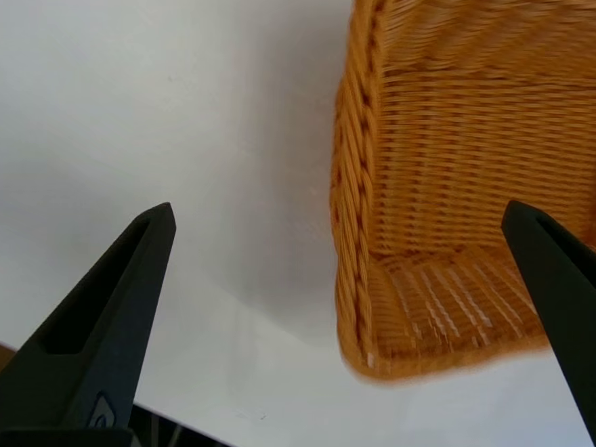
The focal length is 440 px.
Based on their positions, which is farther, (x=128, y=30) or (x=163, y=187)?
(x=163, y=187)

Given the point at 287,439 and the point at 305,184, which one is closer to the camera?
the point at 305,184

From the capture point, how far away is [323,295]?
28.3 centimetres

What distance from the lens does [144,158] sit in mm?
224

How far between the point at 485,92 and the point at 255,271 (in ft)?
0.596

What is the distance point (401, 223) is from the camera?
11.02 inches

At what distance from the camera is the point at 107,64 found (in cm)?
20.8

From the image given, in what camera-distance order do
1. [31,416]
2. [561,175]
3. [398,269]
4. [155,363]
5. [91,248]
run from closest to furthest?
[31,416] → [91,248] → [155,363] → [398,269] → [561,175]

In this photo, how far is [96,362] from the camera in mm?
73

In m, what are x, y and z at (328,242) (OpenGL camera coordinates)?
(0.019, -0.012, -0.273)

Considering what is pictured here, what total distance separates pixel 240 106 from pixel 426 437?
0.994 feet

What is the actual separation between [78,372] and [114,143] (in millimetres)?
169

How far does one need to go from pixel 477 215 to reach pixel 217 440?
23.0 centimetres

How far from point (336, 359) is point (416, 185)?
0.131 meters

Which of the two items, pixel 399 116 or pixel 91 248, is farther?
pixel 399 116

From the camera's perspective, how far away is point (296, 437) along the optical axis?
307mm

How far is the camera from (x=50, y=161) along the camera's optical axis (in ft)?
0.692

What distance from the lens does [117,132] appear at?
0.712ft

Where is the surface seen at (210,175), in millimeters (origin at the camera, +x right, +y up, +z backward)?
(-47, 26, -238)

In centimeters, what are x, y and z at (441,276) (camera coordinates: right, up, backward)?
(9.2, -3.4, -27.7)

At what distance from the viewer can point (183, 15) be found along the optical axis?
213mm

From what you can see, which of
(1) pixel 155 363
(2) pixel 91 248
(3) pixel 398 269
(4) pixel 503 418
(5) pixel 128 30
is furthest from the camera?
(4) pixel 503 418

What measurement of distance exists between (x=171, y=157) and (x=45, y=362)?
0.168 meters
